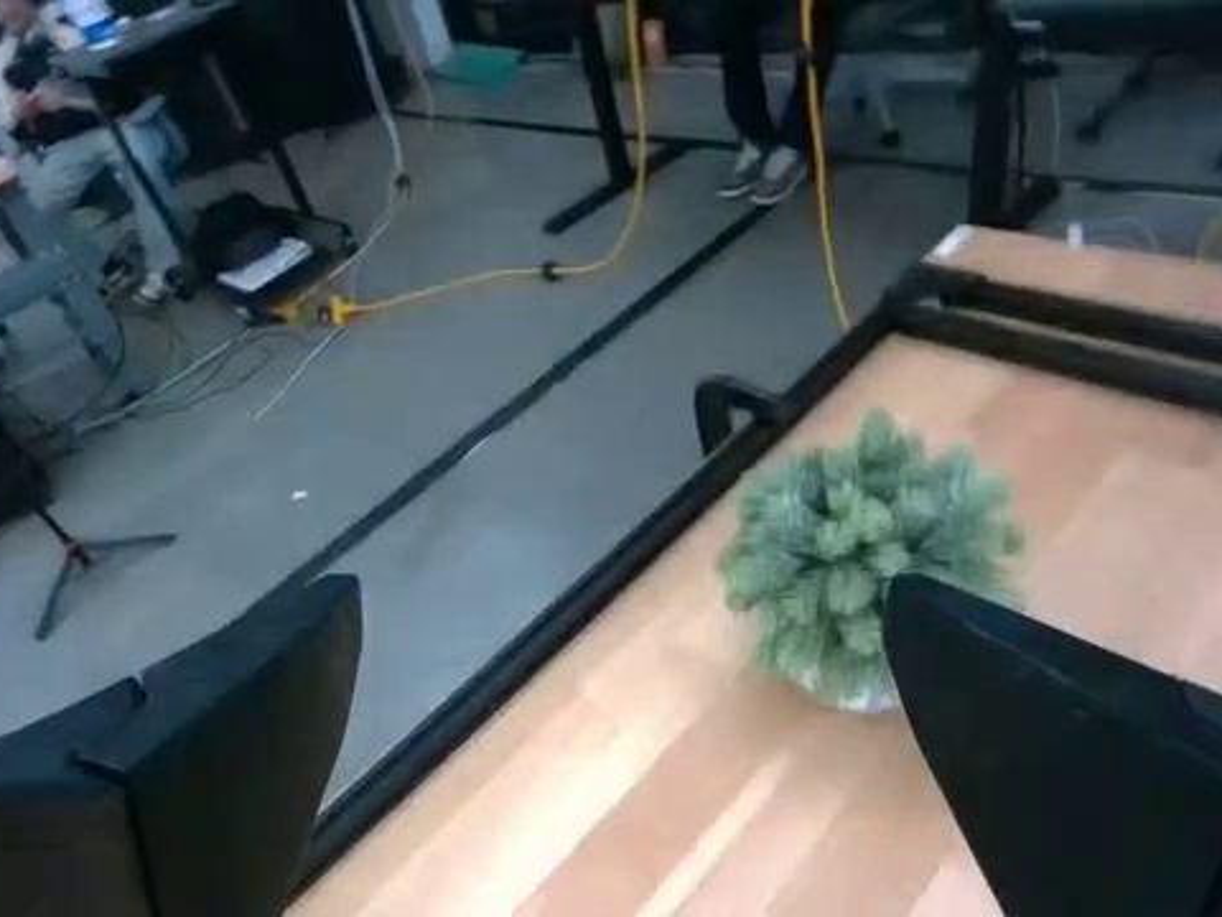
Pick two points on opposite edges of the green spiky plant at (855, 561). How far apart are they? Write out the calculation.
True span ≈ 15.2 cm
Edges: (756, 654), (971, 454)
Span in pixels = √((971 − 756)² + (654 − 454)²) = 294 px
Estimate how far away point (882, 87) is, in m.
3.127
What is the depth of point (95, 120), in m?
3.246
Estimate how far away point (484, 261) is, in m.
3.174
